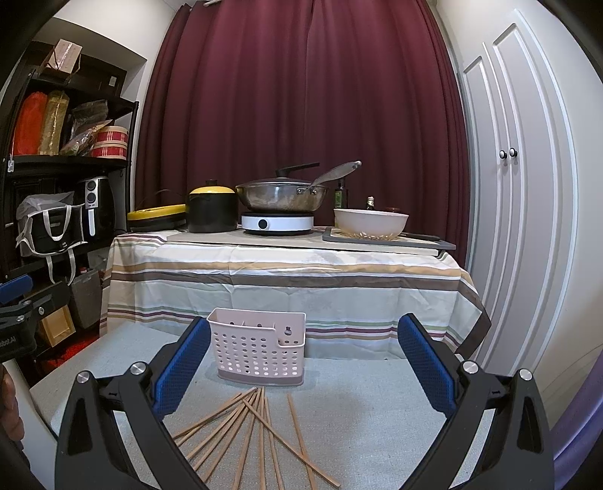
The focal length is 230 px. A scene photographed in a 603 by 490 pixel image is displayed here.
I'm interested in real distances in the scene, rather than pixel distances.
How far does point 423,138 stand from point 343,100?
422 millimetres

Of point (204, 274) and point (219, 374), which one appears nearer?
point (219, 374)

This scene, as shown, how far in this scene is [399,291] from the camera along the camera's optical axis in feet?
1.81

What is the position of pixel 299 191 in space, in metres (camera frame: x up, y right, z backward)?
(0.184, -0.014, -0.661)

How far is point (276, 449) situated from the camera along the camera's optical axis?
0.866 feet

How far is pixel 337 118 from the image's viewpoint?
949mm

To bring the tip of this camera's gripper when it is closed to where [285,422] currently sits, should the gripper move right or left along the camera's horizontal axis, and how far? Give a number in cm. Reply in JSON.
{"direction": "left", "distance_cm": 3.3}

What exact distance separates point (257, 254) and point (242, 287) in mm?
101

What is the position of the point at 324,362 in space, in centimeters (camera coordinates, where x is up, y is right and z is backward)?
(-25.4, 4.8, -49.7)

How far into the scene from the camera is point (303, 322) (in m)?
0.45

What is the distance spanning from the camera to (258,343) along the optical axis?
0.40 metres

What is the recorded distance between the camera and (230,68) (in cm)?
93.6

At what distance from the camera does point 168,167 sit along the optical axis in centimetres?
106.2

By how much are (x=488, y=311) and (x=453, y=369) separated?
101.7 centimetres

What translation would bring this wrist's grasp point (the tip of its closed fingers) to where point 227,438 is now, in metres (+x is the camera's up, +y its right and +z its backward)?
(-0.263, -0.126, -0.142)

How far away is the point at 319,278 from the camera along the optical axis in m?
0.57

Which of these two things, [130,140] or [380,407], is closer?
[380,407]

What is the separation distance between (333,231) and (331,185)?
1.207ft

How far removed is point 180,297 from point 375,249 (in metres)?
0.61

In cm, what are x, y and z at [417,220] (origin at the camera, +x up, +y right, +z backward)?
(16.3, 54.6, -100.9)

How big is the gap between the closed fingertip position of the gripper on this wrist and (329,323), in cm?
49.2

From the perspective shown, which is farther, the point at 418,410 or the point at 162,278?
the point at 162,278

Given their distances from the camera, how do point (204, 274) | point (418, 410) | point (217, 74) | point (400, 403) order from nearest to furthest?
point (418, 410) < point (400, 403) < point (204, 274) < point (217, 74)

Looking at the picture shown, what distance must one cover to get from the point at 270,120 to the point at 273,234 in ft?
2.19

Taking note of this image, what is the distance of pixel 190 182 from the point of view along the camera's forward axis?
1089 millimetres

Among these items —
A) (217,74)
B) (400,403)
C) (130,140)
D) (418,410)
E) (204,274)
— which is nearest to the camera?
(418,410)

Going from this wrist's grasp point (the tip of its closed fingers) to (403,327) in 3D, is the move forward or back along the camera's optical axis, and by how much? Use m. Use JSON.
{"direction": "back", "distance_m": 0.023}
